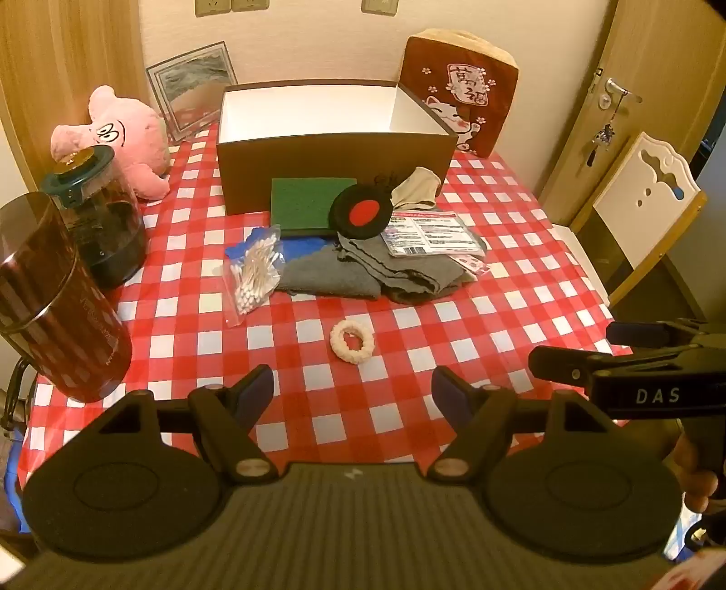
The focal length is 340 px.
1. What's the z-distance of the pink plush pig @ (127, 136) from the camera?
373 millimeters.
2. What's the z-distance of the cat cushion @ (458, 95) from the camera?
564 millimeters.
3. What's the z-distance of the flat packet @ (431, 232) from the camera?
433 millimeters.
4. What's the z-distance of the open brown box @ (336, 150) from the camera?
417 millimeters.
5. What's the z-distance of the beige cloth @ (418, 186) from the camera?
467 millimeters.
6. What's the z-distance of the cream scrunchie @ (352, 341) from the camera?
349 millimeters.
